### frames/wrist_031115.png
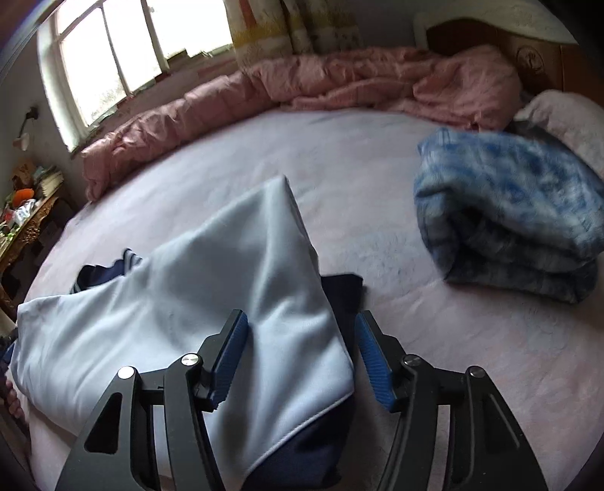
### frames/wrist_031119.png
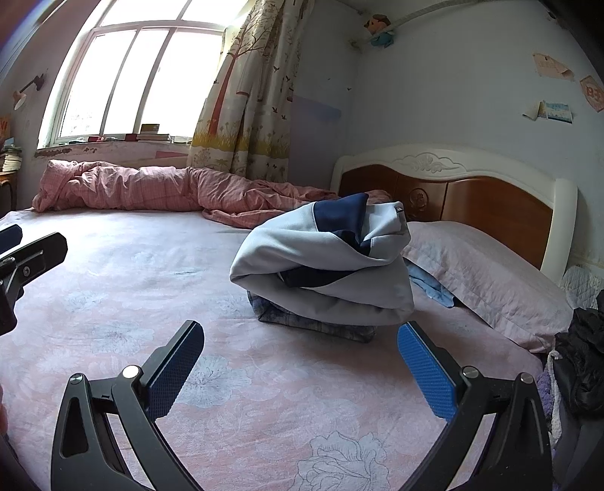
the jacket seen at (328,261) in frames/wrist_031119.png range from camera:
249 mm
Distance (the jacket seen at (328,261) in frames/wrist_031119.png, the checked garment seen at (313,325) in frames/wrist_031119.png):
96 mm
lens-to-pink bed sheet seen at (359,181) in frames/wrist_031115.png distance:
273 mm
